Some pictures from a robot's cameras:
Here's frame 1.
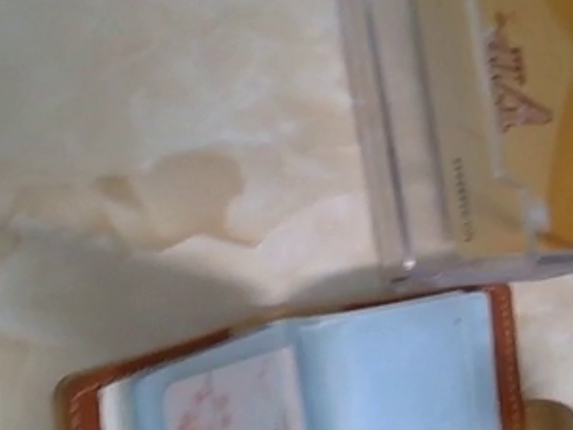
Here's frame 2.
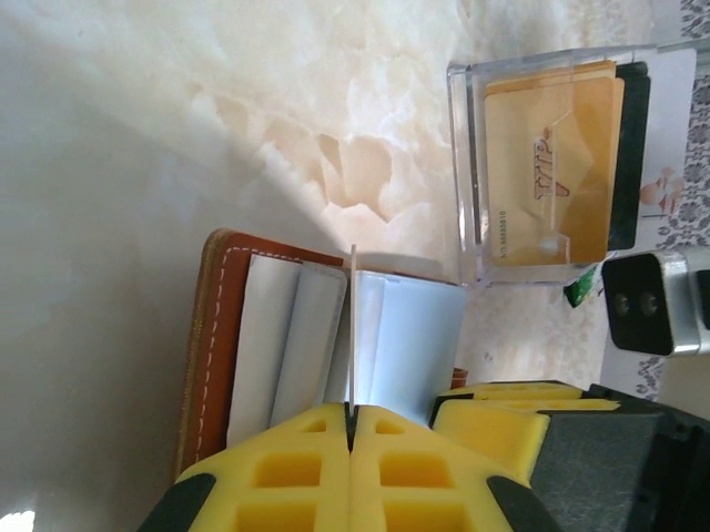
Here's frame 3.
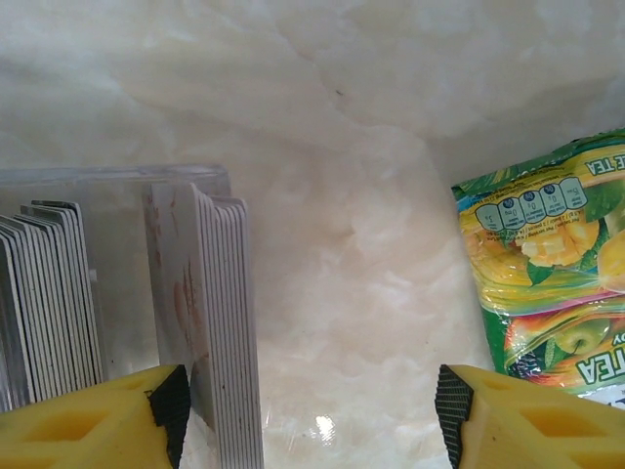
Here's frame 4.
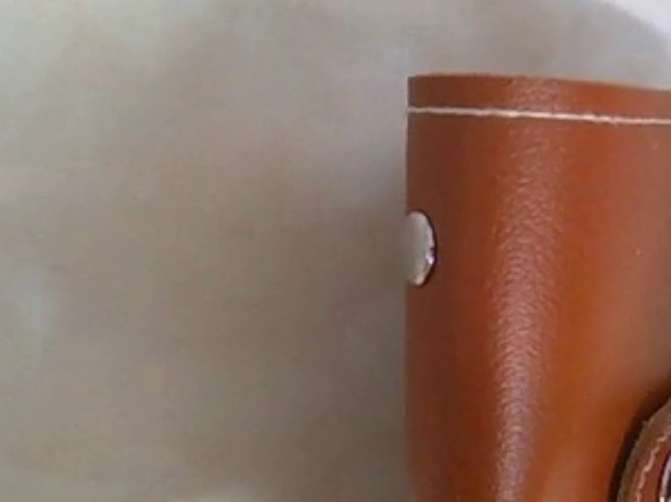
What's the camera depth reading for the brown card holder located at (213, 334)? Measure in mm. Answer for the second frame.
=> 102
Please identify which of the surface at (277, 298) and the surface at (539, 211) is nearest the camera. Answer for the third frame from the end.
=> surface at (277, 298)
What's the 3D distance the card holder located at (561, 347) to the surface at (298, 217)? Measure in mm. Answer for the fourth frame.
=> 44
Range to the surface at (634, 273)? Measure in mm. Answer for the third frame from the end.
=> 178
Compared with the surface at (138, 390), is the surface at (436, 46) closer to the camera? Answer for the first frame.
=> No.
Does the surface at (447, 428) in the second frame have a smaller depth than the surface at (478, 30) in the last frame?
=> No.
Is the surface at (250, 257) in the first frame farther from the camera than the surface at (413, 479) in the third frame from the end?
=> Yes.
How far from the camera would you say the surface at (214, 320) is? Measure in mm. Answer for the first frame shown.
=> 204
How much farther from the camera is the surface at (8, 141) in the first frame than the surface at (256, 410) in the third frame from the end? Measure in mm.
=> 78
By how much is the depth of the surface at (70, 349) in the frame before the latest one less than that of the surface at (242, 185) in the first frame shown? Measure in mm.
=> 124
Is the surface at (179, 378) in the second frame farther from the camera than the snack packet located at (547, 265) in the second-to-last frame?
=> No.
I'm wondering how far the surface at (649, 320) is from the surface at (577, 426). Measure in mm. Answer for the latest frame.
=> 18
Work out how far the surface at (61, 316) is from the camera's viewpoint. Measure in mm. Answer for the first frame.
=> 189
